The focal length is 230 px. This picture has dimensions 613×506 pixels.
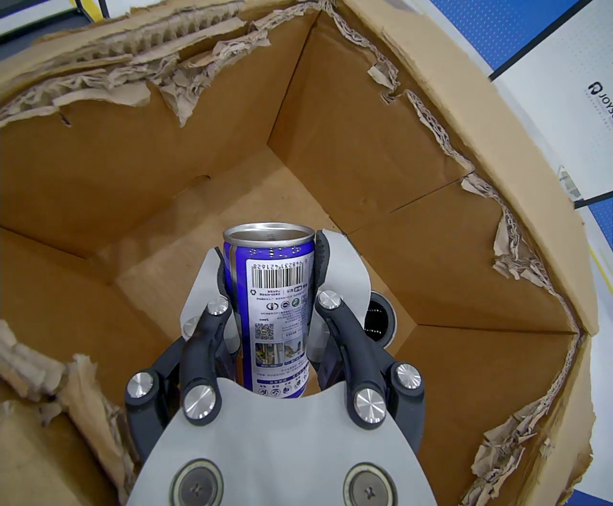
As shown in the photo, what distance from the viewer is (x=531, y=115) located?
5.910 feet

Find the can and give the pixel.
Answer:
[269, 307]

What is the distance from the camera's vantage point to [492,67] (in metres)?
1.782

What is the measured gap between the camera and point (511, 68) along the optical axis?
1694mm

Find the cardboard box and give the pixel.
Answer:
[383, 143]
